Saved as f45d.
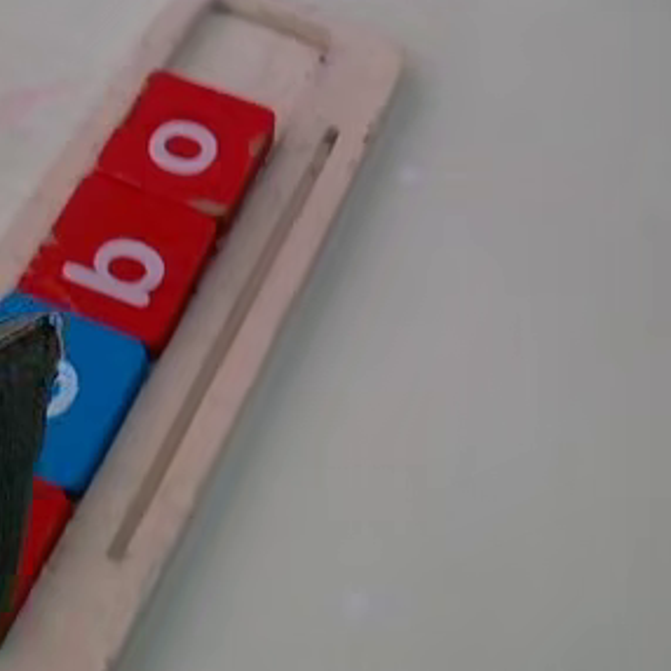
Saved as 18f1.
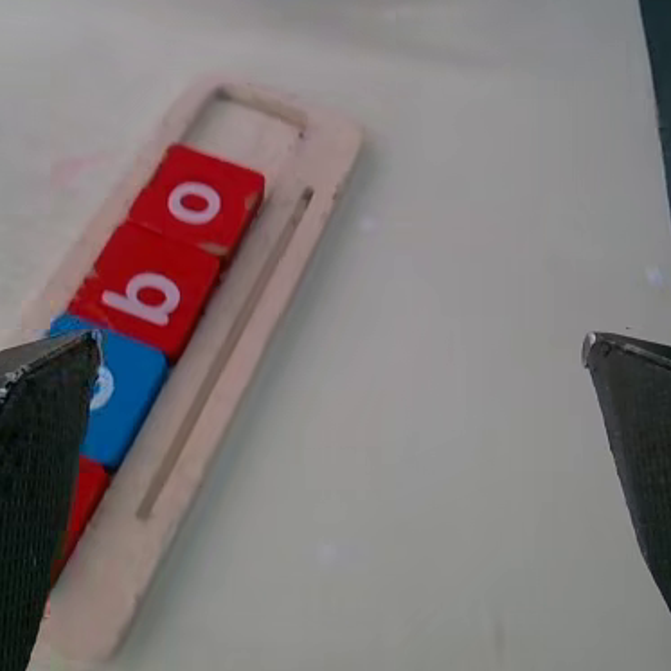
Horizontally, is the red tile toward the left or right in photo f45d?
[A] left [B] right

A

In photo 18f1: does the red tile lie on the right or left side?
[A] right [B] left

B

